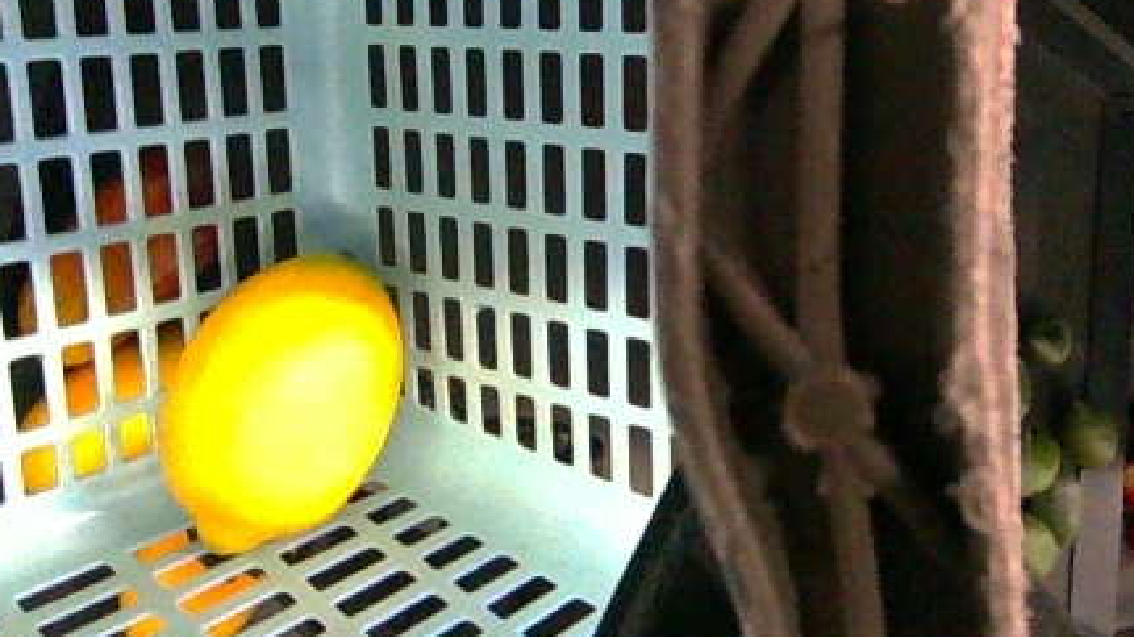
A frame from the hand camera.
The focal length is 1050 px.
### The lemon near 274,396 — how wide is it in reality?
8.0 cm

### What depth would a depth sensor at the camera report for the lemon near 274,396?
29.4 cm

